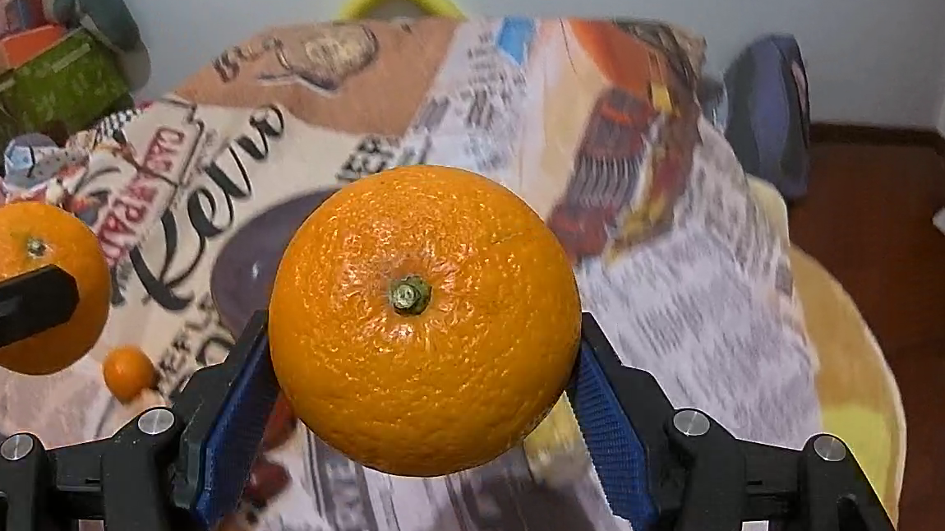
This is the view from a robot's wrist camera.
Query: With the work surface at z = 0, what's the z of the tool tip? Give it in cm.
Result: roughly 14.7 cm
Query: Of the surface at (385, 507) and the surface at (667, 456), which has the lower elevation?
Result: the surface at (385, 507)
